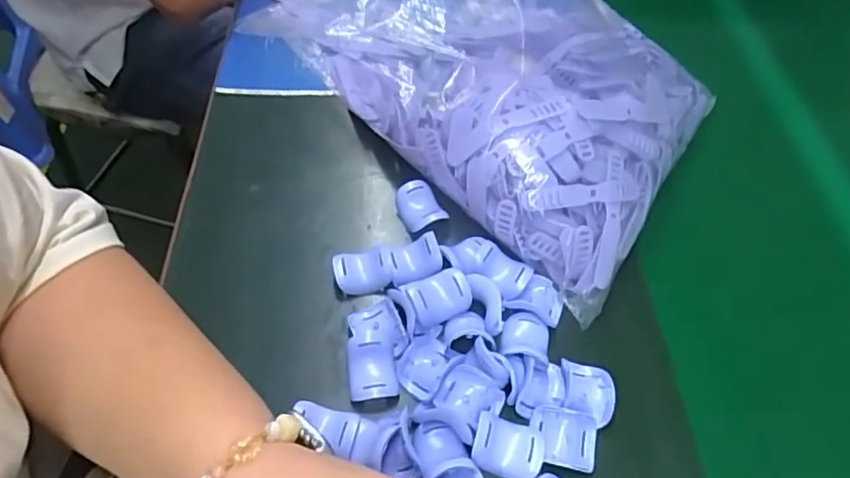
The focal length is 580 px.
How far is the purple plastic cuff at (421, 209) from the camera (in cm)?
42.2
